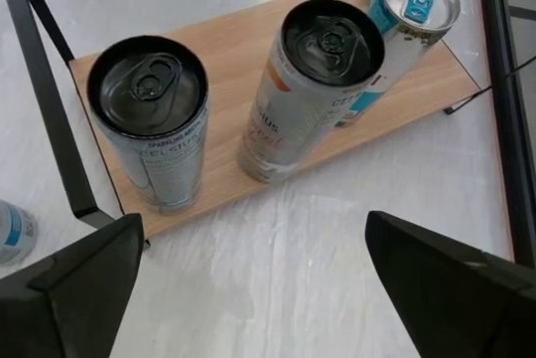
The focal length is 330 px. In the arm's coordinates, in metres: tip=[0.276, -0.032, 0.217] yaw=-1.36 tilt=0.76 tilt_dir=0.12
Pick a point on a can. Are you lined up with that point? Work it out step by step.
Can: at (147, 86)
Spot straight below the gripper: (215, 288)
Gap right in the picture ≈ -0.044 m
Gap up in the picture ≈ 0.072 m
Picture right, in the arm's axes = (cos(yaw), sin(yaw)) = (cos(-1.36), sin(-1.36)) = (0.209, -0.978)
Picture up, in the arm's axes = (-sin(yaw), cos(yaw)) = (0.978, 0.209)
Move = gap right × picture right + gap up × picture up = -0.044 × (0.209, -0.978) + 0.072 × (0.978, 0.209) = (0.061, 0.058) m
Goal = tip + move = (0.276, -0.032) + (0.061, 0.058) = (0.337, 0.026) m
Length of the move = √(0.061² + 0.058²) = 0.084 m
Lined up (within 0.02 m)? 0.084 ≥ 0.02, so no
